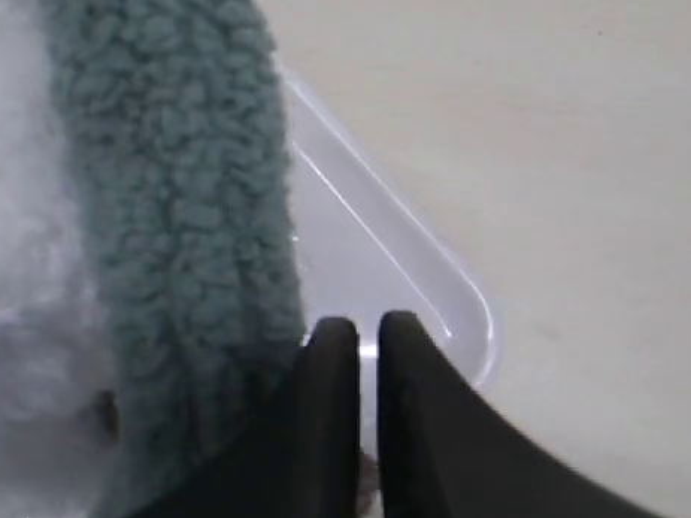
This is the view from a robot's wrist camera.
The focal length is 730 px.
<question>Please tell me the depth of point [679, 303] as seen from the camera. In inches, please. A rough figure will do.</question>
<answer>12 inches</answer>
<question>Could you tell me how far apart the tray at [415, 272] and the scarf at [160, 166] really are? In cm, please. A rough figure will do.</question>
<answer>18 centimetres</answer>
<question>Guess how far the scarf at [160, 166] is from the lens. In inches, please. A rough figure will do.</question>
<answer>5 inches</answer>
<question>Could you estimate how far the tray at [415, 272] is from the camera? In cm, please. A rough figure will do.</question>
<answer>29 centimetres</answer>
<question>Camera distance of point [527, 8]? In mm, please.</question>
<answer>317 millimetres</answer>
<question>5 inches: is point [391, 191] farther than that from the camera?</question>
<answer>yes</answer>
